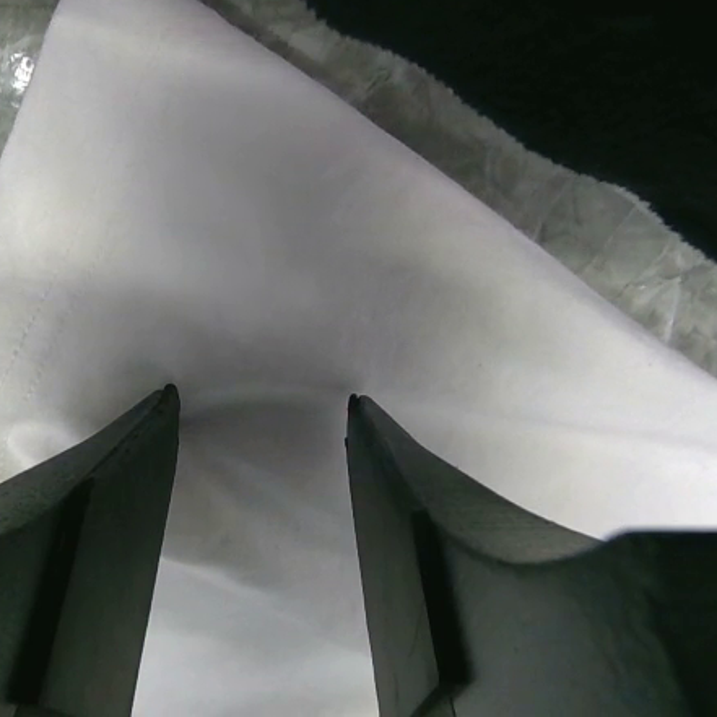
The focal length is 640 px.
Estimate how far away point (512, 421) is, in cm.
16.4
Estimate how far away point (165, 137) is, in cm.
13.7
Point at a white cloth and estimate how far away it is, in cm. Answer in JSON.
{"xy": [199, 225], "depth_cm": 14.2}
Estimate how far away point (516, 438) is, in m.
0.165
